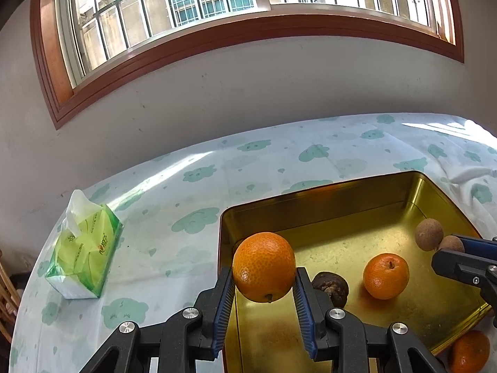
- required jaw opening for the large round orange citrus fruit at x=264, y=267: 3.3 cm
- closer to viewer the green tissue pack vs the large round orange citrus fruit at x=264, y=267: the large round orange citrus fruit
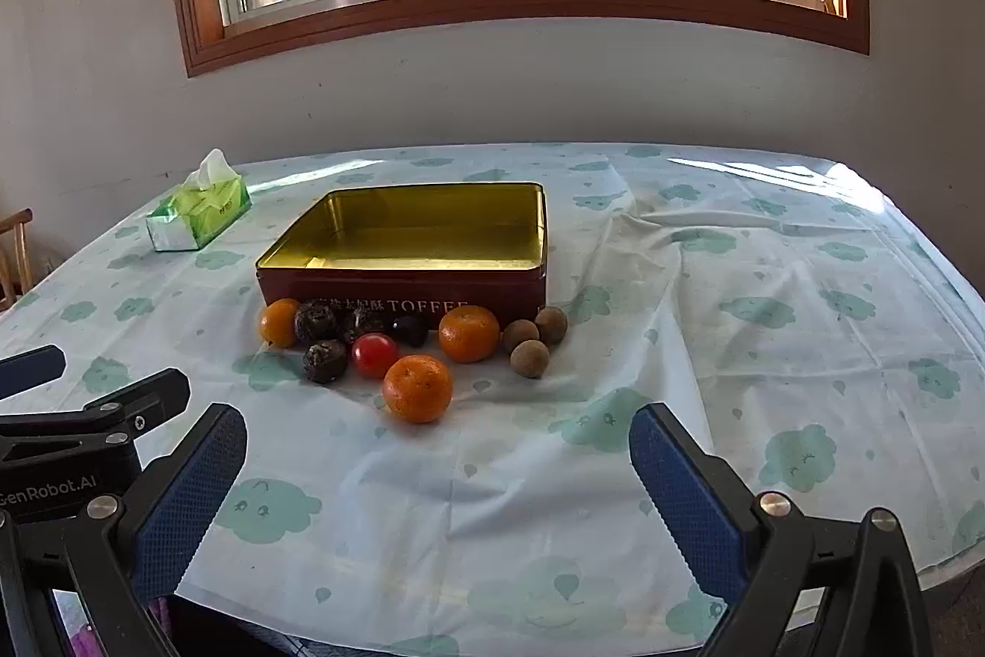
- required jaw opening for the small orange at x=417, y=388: 4.0 cm
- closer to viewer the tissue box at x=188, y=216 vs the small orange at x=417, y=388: the small orange
